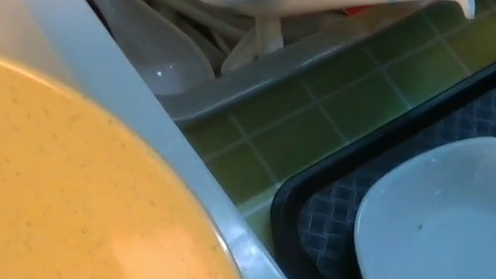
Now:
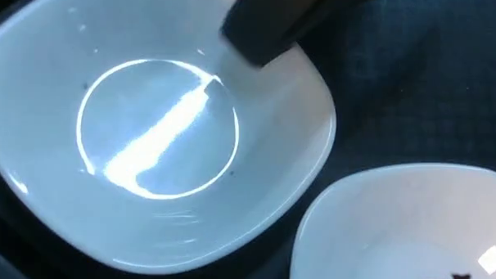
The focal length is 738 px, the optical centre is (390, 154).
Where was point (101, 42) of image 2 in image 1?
[438, 198]
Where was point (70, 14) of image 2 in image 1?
[424, 175]
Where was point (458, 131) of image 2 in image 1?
out of view
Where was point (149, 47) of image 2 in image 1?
[475, 209]
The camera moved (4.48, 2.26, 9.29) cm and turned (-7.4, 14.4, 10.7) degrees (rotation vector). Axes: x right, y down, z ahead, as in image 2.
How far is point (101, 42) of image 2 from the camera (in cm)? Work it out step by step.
In image 1: (438, 198)
Lens distortion: small
Without the rotation = (438, 198) rotated by (7.4, -14.4, -10.7) degrees = (250, 110)
Parallax in x = 250 - 101 = 149 px
Pixels from centre = 250 - 390 = -140 px
Depth = (focal length × move right - pixels from centre × move ahead) / parallax = (738 × 4.48 - (-140) × 9.29) / 149 = (3306.24 - (-1300.6)) / 149 = 4606.84 / 149 = 30.9 cm
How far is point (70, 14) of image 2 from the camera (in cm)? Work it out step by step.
In image 1: (424, 175)
Lens distortion: small
Without the rotation = (424, 175) rotated by (7.4, -14.4, -10.7) degrees = (231, 90)
Parallax in x = 231 - 70 = 161 px
Pixels from centre = 231 - 390 = -159 px
Depth = (focal length × move right - pixels from centre × move ahead) / parallax = (738 × 4.48 - (-159) × 9.29) / 161 = (3306.24 - (-1477.11)) / 161 = 4783.35 / 161 = 29.7 cm
